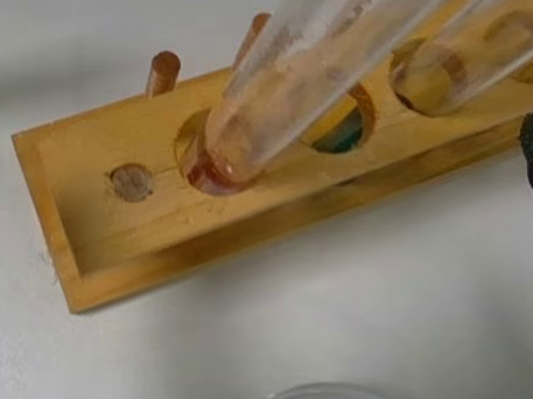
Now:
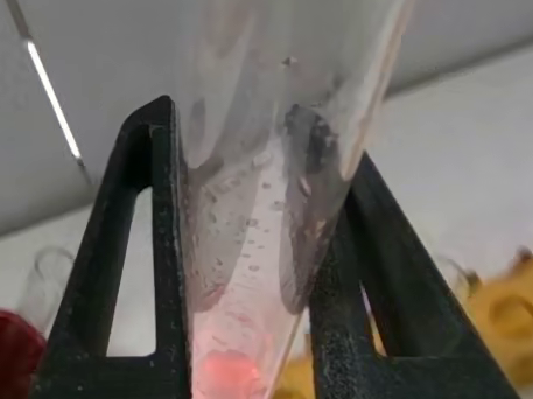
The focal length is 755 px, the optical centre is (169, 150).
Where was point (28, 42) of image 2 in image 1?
out of view
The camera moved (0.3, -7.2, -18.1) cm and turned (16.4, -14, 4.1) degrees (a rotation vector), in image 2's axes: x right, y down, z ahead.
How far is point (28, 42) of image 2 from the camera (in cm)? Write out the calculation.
Match in image 1: out of view, so can't triangulate
Depth by eye ≈ 41.5 cm
